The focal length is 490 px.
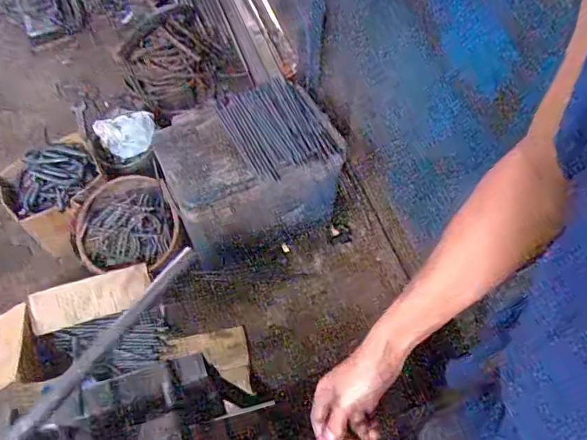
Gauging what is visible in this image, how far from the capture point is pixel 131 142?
64.18 inches

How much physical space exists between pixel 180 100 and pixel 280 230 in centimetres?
95.8

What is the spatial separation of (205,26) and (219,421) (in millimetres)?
1674

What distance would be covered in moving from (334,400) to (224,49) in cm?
177.7

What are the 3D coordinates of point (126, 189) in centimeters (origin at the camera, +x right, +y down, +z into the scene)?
(-50.3, -9.1, 145.0)

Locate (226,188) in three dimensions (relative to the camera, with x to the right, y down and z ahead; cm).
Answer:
(-17.5, -8.2, 125.3)

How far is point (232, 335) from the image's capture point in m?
1.417

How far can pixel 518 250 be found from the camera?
44.7 centimetres

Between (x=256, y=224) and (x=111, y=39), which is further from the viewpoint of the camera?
(x=111, y=39)

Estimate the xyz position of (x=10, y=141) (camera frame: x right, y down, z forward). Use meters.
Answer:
(-0.844, -0.234, 1.432)

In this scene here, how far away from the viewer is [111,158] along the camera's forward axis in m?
1.612

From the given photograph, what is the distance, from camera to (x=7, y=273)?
4.962 ft

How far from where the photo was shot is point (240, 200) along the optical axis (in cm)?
129.8

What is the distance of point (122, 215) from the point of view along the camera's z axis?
1.393 m

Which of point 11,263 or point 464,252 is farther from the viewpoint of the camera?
point 11,263

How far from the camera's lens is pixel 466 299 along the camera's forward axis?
0.476m

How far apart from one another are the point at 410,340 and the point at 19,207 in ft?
4.418

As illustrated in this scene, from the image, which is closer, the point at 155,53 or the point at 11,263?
the point at 11,263

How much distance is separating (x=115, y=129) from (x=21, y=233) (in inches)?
17.55

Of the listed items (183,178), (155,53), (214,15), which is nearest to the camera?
(183,178)

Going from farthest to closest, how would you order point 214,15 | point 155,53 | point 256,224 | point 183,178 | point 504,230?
point 214,15 → point 155,53 → point 256,224 → point 183,178 → point 504,230

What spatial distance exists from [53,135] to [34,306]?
570 millimetres

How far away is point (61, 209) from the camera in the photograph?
4.678 feet
